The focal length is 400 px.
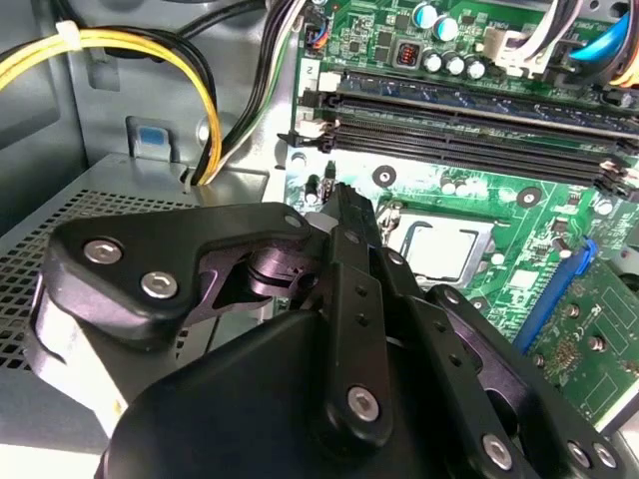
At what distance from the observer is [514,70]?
0.150 meters

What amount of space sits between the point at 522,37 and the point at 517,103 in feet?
0.098

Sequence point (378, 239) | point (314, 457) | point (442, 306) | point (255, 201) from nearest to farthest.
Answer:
1. point (314, 457)
2. point (442, 306)
3. point (378, 239)
4. point (255, 201)

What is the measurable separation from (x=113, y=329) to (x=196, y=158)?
0.156m

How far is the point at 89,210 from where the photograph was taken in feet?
0.535

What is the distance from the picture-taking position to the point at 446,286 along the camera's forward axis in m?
0.128

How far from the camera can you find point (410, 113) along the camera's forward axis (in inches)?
7.01

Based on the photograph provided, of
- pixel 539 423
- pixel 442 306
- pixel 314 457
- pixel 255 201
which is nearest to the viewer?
pixel 314 457

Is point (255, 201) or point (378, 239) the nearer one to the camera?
point (378, 239)

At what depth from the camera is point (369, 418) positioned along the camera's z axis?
0.205 ft

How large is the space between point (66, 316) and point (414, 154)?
158 millimetres

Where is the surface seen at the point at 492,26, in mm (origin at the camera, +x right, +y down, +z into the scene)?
(71, -86, 160)

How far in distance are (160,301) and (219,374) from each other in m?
0.016

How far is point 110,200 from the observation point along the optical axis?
173 mm

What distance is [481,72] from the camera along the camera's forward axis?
0.525 ft

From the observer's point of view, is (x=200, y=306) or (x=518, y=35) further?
(x=518, y=35)

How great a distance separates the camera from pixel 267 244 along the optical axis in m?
0.107

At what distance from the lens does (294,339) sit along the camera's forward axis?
0.081 m

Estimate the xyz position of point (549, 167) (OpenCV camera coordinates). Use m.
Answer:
(0.110, -0.033, 0.187)

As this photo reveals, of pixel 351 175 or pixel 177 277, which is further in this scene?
pixel 351 175

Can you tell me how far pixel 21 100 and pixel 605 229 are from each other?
28.4cm

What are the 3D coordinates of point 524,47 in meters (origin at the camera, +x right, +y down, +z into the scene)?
(0.072, -0.066, 0.137)

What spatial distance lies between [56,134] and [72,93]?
0.074 feet
